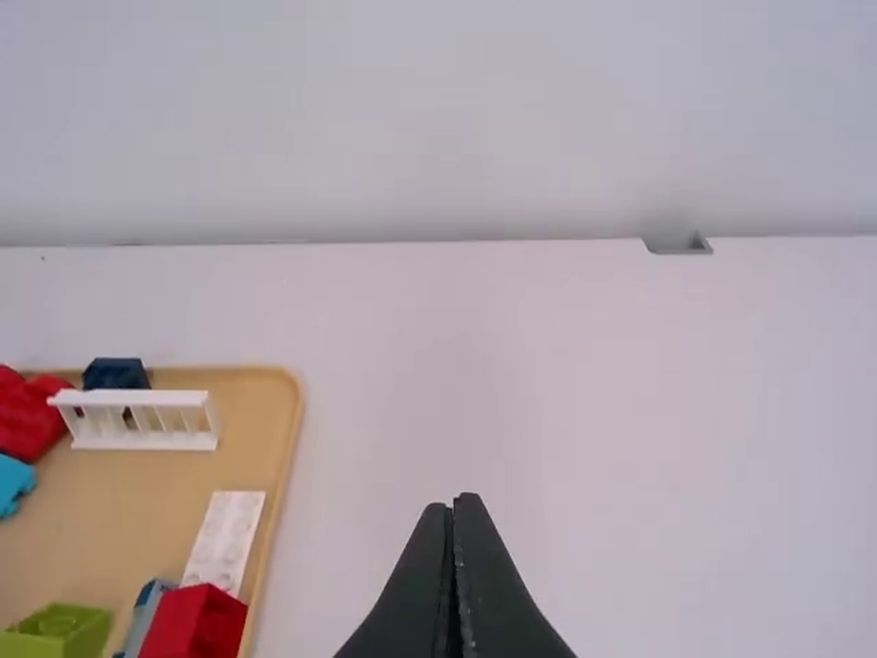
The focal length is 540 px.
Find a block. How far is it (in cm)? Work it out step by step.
Location: (199, 620)
Edge pixels: (154, 620), (244, 620)
Span in pixels = 244 − 154 = 90 px
Actual span ≈ 4.1 cm
Distance from the camera = focal length × actual span / span in pixels = 540 × 4.1 / 90 = 24.6 cm
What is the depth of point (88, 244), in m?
0.570
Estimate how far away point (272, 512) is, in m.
0.314
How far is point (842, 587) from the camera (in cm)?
29.2
